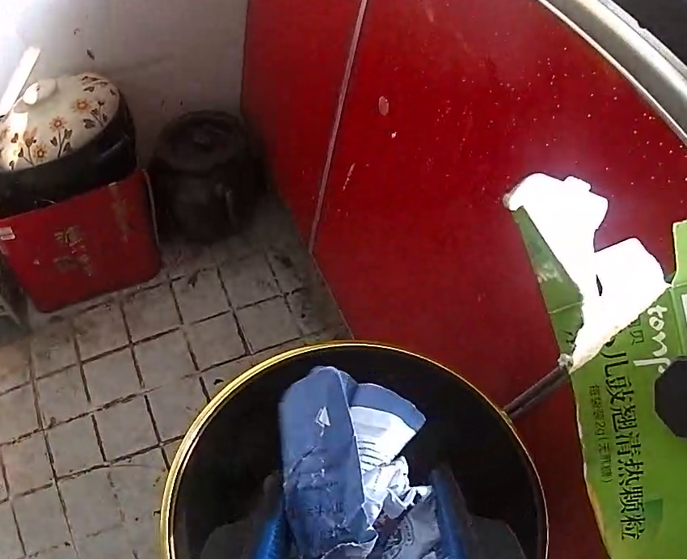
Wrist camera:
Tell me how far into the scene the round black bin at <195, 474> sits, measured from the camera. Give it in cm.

~28.3 centimetres

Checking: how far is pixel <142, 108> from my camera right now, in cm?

~88.4 centimetres

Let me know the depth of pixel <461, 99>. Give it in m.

~0.377 metres

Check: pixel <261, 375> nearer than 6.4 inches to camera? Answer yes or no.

No

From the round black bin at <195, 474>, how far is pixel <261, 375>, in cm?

~7.6 centimetres

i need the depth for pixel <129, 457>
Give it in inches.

~28.4 inches

